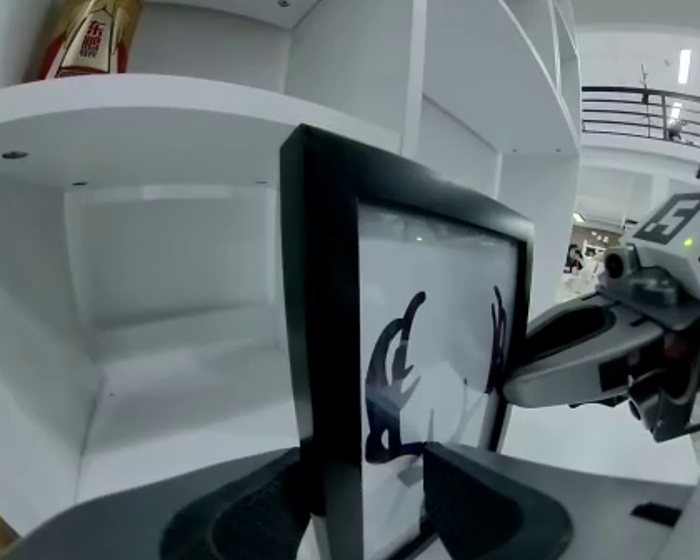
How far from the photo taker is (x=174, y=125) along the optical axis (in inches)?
3.96

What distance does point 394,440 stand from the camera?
82 millimetres

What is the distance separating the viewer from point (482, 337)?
0.353 feet

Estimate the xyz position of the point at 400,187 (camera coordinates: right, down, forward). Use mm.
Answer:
(16, -30, 78)

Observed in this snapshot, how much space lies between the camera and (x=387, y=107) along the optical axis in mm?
163

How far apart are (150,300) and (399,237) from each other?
0.333 metres

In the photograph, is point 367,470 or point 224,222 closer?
point 367,470

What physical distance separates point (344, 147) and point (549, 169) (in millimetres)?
834

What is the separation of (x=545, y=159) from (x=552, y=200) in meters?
0.127

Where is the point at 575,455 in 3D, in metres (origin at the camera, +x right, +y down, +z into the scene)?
(0.254, 0.187, 0.177)

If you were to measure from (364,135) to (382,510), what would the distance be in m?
0.190

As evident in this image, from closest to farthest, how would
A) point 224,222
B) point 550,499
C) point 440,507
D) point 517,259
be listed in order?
point 550,499
point 440,507
point 517,259
point 224,222

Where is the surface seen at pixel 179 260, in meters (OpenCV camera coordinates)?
(-0.217, -0.030, 0.292)

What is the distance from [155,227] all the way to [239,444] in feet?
0.869

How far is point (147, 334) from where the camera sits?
0.271m

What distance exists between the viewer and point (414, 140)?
0.160m

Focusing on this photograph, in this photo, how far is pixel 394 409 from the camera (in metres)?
0.082

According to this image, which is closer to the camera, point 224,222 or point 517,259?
point 517,259

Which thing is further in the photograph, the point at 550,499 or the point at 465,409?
the point at 465,409

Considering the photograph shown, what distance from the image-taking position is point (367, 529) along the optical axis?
2.95 inches

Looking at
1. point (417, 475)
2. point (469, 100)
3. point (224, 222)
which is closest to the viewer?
point (417, 475)

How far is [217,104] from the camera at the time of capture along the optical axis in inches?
3.62

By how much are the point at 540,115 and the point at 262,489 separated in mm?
708
